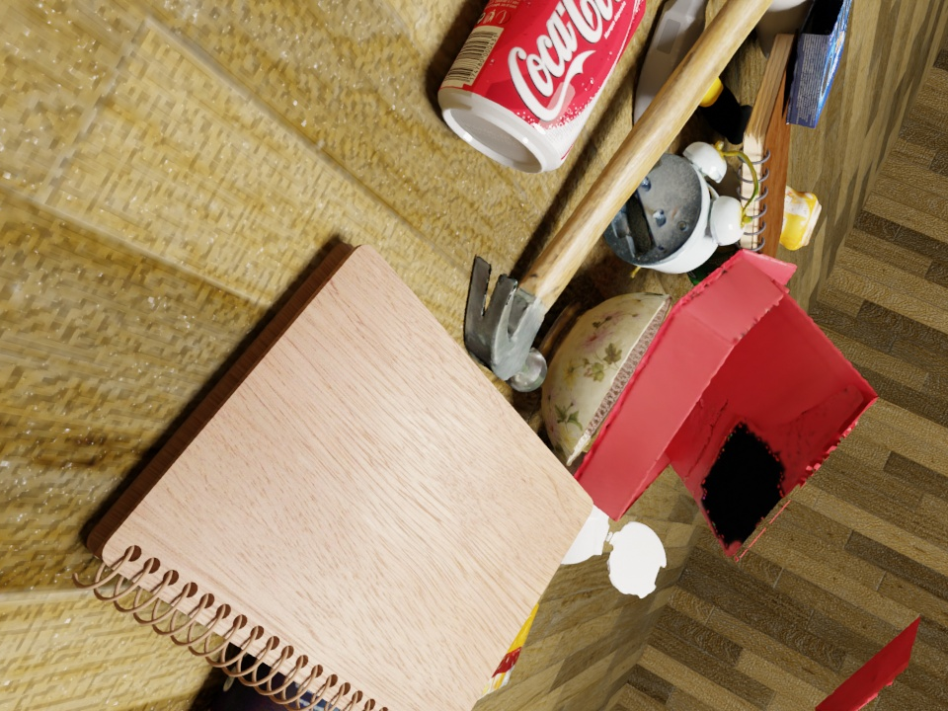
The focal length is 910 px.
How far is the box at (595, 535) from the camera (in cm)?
82.8
